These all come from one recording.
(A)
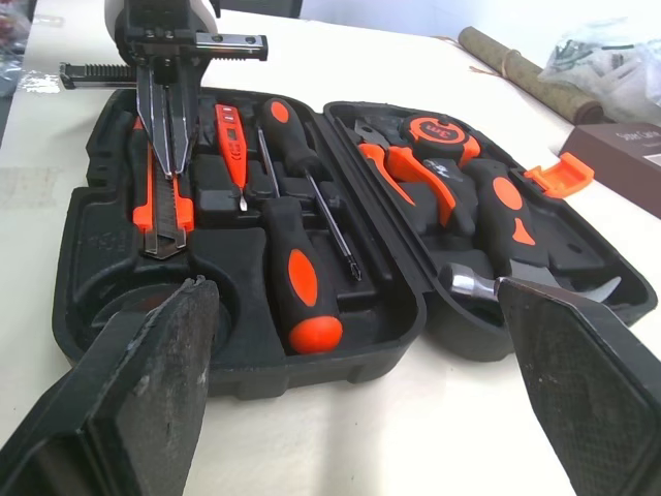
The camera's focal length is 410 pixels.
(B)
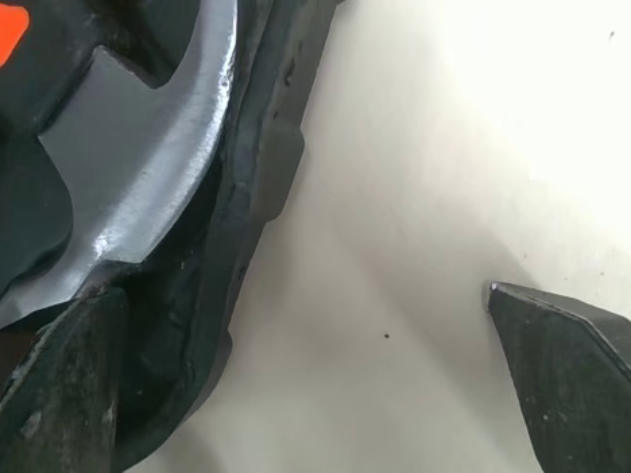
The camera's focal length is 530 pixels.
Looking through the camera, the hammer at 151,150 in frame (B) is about 93 millimeters away.
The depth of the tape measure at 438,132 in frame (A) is 340 millimeters.
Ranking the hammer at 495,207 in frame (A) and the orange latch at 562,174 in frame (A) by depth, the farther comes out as the orange latch.
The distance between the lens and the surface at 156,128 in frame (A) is 230 millimeters.
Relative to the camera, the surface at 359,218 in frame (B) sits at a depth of 113 millimeters.
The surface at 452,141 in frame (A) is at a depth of 331 millimeters.
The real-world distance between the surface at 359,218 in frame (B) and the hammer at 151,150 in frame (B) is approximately 45 millimeters.
